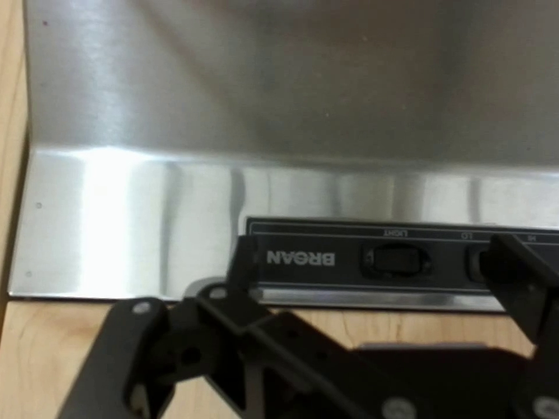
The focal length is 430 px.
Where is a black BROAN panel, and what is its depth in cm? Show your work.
Position in the image: (302, 279)
Endpoints: (409, 291), (411, 224)
Span in the image = √((411 − 409)² + (291 − 224)²) = 67 px
Real span ≈ 2.9 cm
Distance = focal length × real span / span in the image = 430 × 2.9 / 67 = 18.6 cm
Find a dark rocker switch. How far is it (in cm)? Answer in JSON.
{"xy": [397, 260], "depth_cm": 18.4}
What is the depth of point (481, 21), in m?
0.136
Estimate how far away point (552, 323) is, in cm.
9.4
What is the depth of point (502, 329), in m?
0.185
